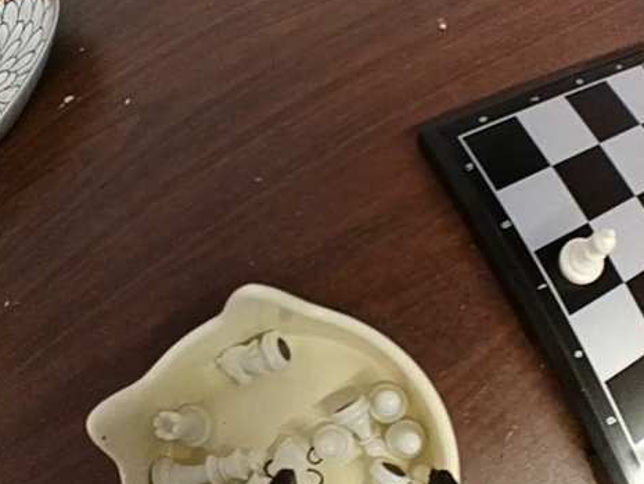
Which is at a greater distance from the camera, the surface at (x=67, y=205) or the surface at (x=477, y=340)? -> The surface at (x=67, y=205) is further.
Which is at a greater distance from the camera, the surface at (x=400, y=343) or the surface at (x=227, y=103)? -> The surface at (x=227, y=103) is further.
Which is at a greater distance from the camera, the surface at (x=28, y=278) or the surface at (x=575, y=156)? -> The surface at (x=28, y=278) is further.
